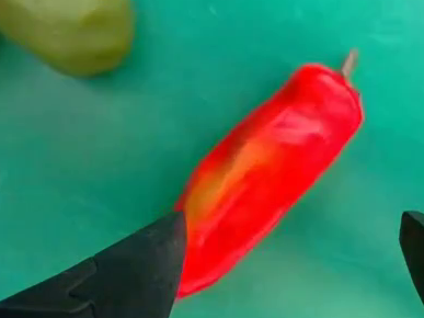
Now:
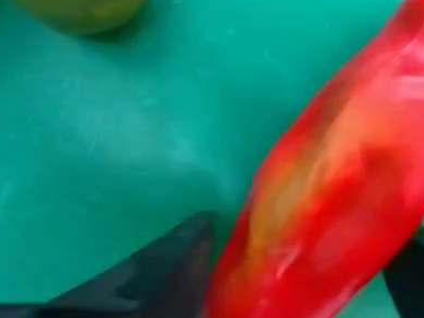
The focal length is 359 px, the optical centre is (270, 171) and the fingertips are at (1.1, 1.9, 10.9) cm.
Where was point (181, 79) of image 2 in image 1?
[145, 108]
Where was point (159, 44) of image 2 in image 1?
[131, 84]
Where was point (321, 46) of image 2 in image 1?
[242, 93]
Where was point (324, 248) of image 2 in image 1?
[229, 224]
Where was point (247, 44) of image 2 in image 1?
[193, 88]
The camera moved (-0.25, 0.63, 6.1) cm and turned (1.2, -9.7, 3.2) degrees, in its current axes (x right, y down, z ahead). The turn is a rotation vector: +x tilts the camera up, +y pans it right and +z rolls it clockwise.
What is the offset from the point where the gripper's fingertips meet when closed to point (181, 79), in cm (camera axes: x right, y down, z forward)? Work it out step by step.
Same point in image 1: (145, 108)
Lens distortion: small
Corrected for the turn = (145, 108) rotated by (-1.2, 9.7, -3.2) degrees = (207, 123)
Shift in y = 123 − 79 = 44 px
Pixels from centre = 123 − 171 = -48 px
Depth = (focal length × move down − pixels from centre × move ahead) / shift = (359 × 0.63 − (-48) × 6.1) / 44 = (226.17 − (-292.8)) / 44 = 518.97 / 44 = 11.8 cm
Right of the camera = (x − centre x) × depth / focal length = (181 − 270) × 11.8 / 359 = -2.9 cm
Down from the camera = (y − centre y) × depth / focal length = (79 − 171) × 11.8 / 359 = -3.0 cm
From the fingertips = (right, down, depth) − fingertips = (-2.9, -3.0, 11.8) − (1.1, 1.9, 10.9) = (-4.0, -4.9, 0.9) cm
If I closed now, would that point be between the fingertips? no
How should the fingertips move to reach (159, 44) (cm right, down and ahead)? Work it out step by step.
Same point in image 1: (131, 84)
Lens distortion: small
Corrected for the turn = (131, 84) rotated by (-1.2, 9.7, -3.2) degrees = (194, 102)
Shift in y = 102 − 44 = 58 px
Pixels from centre = 102 − 171 = -69 px
Depth = (focal length × move down − pixels from centre × move ahead) / shift = (359 × 0.63 − (-69) × 6.1) / 58 = (226.17 − (-420.9)) / 58 = 647.07 / 58 = 11.2 cm
Right of the camera = (x − centre x) × depth / focal length = (159 − 270) × 11.2 / 359 = -3.5 cm
Down from the camera = (y − centre y) × depth / focal length = (44 − 171) × 11.2 / 359 = -4.0 cm
From the fingertips = (right, down, depth) − fingertips = (-3.5, -4.0, 11.2) − (1.1, 1.9, 10.9) = (-4.6, -5.9, 0.3) cm
If I closed now, would that point be between the fingertips? no
